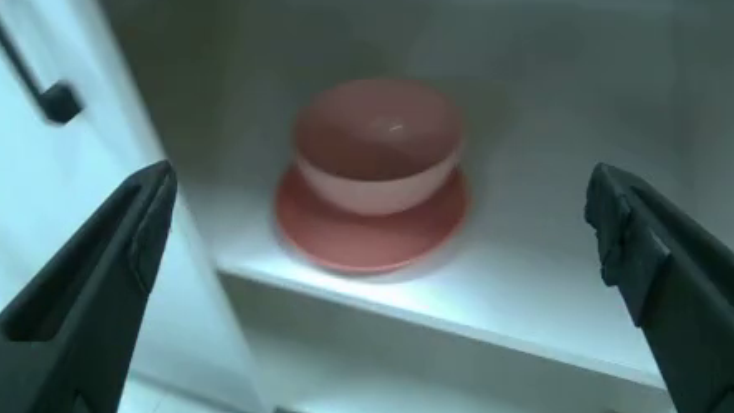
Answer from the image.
Out of the surface at column 193, row 377 and the surface at column 678, row 113, closest to the camera is the surface at column 678, row 113.
Out of the surface at column 62, row 24 and the surface at column 584, row 350, closest to the camera is the surface at column 62, row 24.
Out of the surface at column 181, row 345 and the surface at column 307, row 247, closest to the camera is the surface at column 307, row 247.
The distance separating the surface at column 584, row 350 and the surface at column 193, row 377 is roughly 457 mm.
Measured point to point, the surface at column 482, row 327 and the surface at column 62, row 24 are 334 mm apart.
The depth of the surface at column 482, row 327 is 398 mm.
